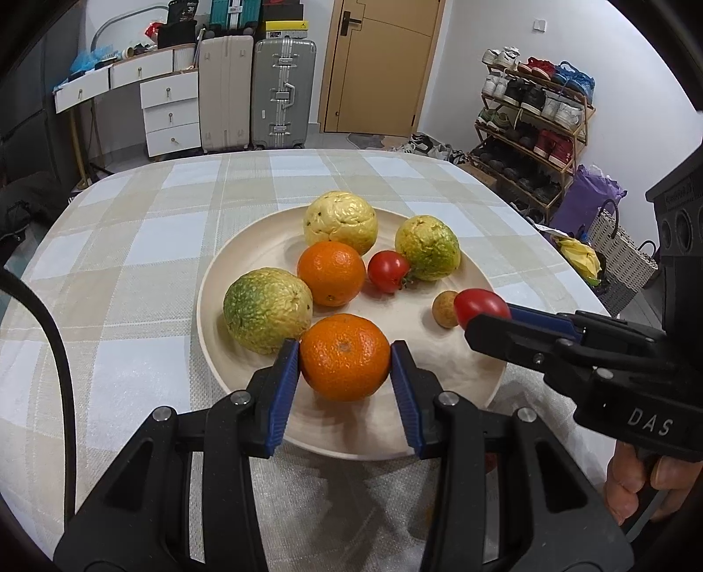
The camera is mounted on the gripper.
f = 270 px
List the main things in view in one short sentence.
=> There are fruits on a plate, a checked tablecloth, black grippers, suitcases, white drawers, a door, a shoe rack and some bags.
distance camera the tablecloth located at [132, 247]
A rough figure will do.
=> 8 inches
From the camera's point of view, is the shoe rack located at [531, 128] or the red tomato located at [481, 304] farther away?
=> The shoe rack
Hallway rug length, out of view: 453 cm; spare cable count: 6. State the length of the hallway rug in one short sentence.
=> The hallway rug is 453 cm long.
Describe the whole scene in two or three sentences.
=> A round, pale plate of assorted fruit sits on a table covered with a checked cloth, and black grippers with blue pads reach in from the bottom and the right. The front gripper is around an orange fruit, while the one on the right is at a small red fruit. Behind the table are suitcases, white drawers, a closed wooden door and a rack full of shoes.
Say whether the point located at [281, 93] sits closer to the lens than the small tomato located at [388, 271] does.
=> No
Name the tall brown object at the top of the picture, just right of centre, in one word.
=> Door
